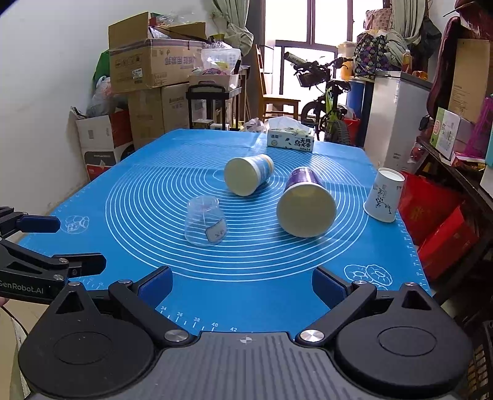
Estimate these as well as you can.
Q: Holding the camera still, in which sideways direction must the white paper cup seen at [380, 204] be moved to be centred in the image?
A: Left
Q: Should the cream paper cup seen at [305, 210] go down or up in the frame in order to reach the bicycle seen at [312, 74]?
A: Up
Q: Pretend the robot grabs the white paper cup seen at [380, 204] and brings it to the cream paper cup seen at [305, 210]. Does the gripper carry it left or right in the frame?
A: Left
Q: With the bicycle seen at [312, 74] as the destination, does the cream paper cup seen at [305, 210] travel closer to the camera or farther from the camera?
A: Farther
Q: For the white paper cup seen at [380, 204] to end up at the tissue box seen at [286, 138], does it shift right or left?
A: Left
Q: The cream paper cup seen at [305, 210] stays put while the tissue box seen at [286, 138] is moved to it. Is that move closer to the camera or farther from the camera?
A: Closer
